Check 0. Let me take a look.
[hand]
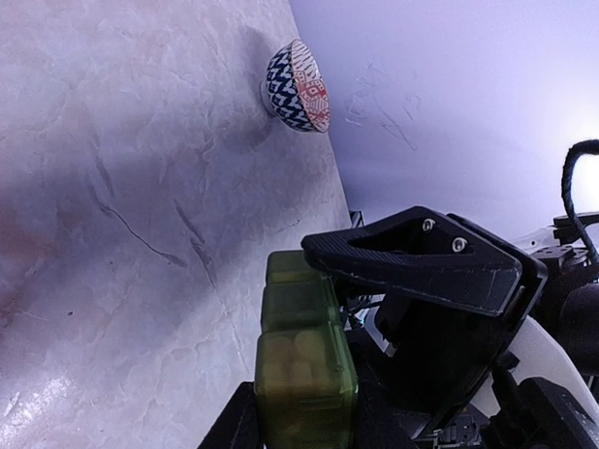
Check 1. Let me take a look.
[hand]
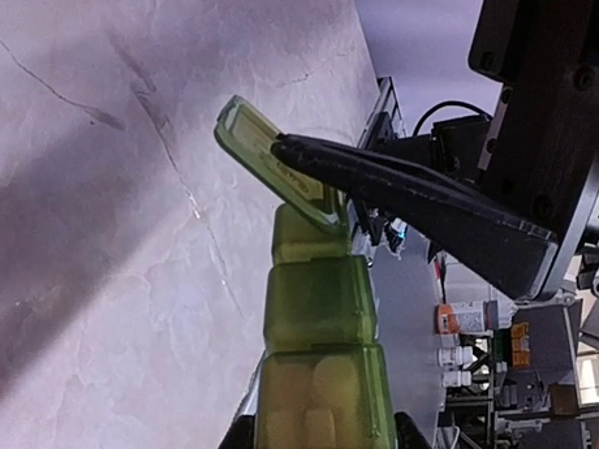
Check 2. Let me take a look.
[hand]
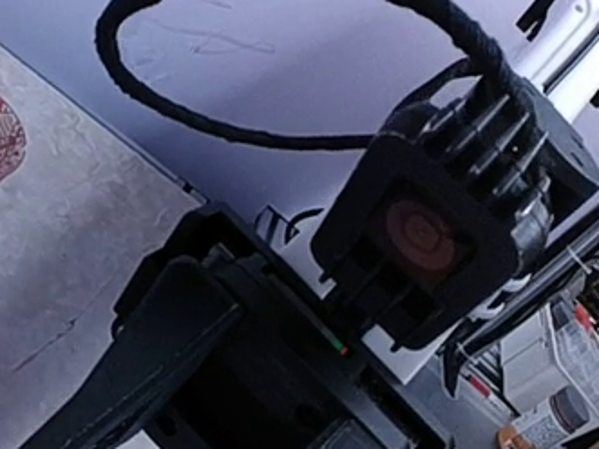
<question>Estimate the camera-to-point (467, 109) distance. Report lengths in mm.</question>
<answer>About 109 millimeters from the camera.</answer>
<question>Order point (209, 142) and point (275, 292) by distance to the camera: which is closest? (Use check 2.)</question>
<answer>Point (275, 292), I think.</answer>
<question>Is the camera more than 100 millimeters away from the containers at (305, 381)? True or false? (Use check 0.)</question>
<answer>false</answer>
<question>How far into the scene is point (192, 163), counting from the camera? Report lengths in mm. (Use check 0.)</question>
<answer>It's roughly 250 millimeters from the lens.</answer>
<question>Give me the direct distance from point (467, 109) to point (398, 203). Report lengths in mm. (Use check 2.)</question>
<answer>Looks like 21 millimeters.</answer>
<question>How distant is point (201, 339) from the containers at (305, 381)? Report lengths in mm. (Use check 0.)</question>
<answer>It's about 178 millimeters.</answer>
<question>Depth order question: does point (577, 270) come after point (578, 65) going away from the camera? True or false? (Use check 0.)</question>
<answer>false</answer>
